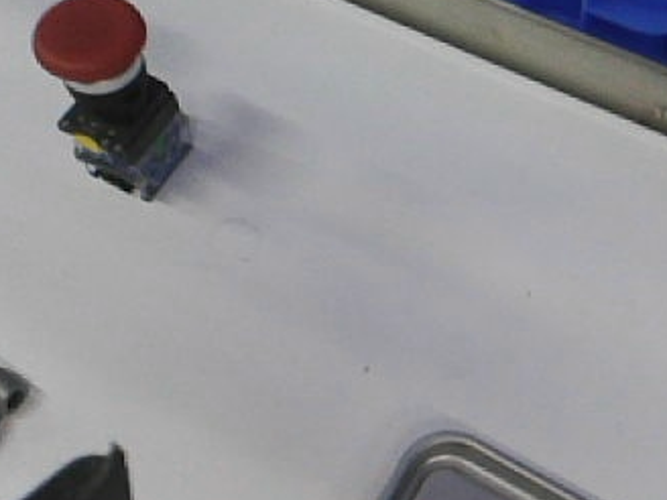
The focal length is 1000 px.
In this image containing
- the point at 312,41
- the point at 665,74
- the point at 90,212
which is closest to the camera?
the point at 665,74

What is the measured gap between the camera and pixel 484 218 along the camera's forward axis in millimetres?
396

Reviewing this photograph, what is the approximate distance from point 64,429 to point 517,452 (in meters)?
0.159

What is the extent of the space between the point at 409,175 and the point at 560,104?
0.243ft

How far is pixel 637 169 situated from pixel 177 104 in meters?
0.186

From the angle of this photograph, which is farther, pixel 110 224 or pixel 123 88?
pixel 110 224

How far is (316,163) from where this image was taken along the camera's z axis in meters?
0.415

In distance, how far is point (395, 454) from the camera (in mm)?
349

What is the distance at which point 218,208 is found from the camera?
16.02 inches

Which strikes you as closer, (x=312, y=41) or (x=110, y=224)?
(x=110, y=224)

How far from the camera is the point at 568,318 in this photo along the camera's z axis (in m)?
0.371

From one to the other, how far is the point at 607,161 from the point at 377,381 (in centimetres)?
13.5

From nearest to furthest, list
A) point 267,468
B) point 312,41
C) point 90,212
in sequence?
1. point 267,468
2. point 90,212
3. point 312,41

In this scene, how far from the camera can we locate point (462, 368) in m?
0.363

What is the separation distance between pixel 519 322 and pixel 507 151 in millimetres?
79

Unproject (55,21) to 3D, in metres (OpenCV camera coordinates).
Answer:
(-0.095, -0.079, 0.358)

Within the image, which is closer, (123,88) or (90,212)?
(123,88)

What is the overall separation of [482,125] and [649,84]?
70mm

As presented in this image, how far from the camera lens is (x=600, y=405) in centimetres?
35.2

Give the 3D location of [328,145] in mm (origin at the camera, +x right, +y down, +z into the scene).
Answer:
(-2, -44, 419)

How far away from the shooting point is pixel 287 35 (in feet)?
1.481

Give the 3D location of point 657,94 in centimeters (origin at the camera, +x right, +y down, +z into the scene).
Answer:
(13.1, -6.3, 39.6)

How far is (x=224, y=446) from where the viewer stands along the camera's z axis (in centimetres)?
35.5
